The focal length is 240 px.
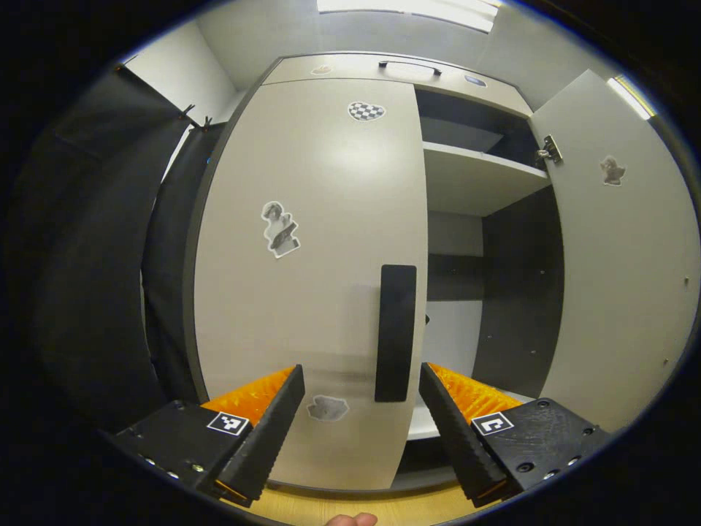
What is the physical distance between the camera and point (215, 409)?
7.3 centimetres

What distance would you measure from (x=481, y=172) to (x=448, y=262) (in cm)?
24.0

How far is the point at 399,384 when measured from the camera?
181mm

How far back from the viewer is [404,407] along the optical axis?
0.207 meters

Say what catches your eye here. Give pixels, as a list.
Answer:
- black handle (410,66)

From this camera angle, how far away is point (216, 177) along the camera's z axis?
237 mm

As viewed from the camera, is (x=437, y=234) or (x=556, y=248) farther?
(x=437, y=234)

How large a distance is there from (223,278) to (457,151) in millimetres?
330

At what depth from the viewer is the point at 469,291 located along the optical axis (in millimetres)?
463

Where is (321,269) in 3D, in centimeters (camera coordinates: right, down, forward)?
(-2.8, 0.7, 22.6)

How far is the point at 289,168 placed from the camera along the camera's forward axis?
0.786ft

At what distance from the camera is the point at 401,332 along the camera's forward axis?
0.187m

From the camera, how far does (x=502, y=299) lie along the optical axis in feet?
1.294

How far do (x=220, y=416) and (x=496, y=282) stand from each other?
505 mm

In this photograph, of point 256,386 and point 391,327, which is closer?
point 256,386

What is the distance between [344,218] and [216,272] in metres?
0.152

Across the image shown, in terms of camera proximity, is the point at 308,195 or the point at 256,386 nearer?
the point at 256,386

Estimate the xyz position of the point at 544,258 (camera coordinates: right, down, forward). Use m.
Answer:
(0.314, -0.009, 0.284)
